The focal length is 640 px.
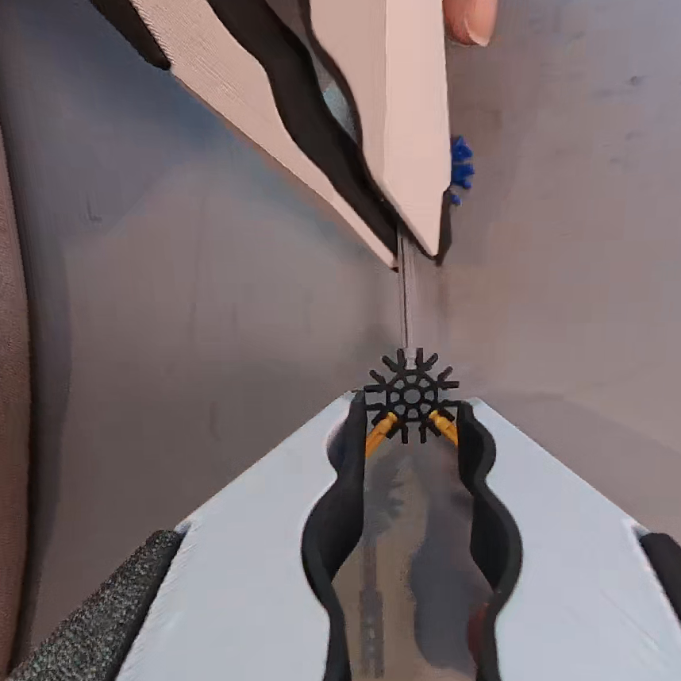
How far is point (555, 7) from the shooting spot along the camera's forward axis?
6.89 inches

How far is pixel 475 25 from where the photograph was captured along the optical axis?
16.8 cm

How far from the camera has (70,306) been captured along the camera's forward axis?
24.4 centimetres

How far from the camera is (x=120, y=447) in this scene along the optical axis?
22.0 centimetres

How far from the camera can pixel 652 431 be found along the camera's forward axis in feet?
0.45

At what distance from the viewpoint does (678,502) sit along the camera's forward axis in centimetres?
13.1

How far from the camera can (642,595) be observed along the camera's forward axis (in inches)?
2.95

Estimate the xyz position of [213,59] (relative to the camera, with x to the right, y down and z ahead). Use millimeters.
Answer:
(-24, -54, 152)

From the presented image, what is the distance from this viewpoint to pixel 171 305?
22.1 cm

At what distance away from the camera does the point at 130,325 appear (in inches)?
8.98
